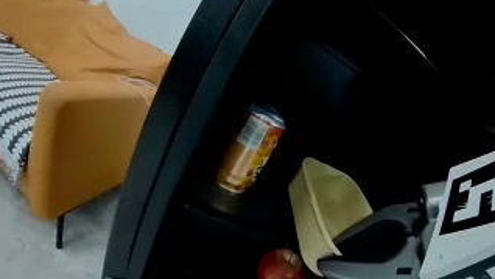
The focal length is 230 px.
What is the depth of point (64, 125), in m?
0.433
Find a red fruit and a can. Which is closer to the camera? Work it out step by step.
Red fruit: at (279, 265), depth ~ 35.3 cm
Can: at (252, 150), depth ~ 28.8 cm
Depths: 28.8 < 35.3
Closer to the camera: can
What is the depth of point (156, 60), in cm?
82.0
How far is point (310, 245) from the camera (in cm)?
24.8
